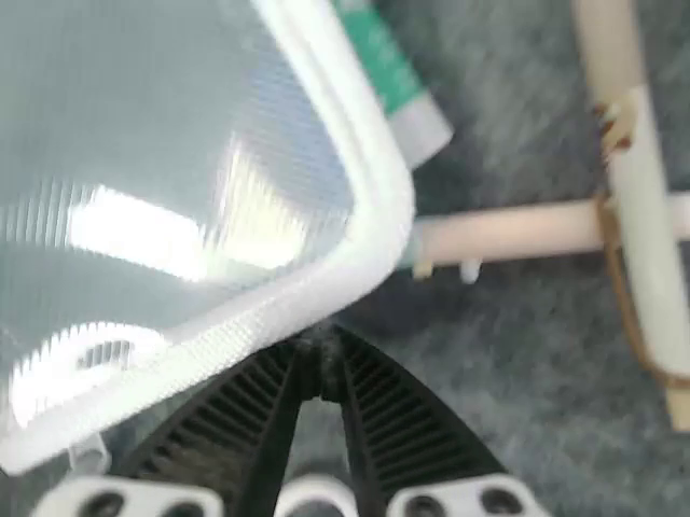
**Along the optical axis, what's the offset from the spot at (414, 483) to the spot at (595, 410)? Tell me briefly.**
The range offset of the spot at (595, 410) beyond the spot at (414, 483) is 0.057 meters.

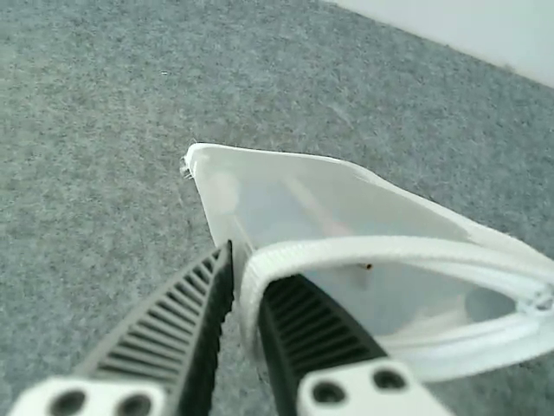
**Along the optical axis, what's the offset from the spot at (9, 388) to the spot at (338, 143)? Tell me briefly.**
The range offset of the spot at (338, 143) beyond the spot at (9, 388) is 0.131 meters.

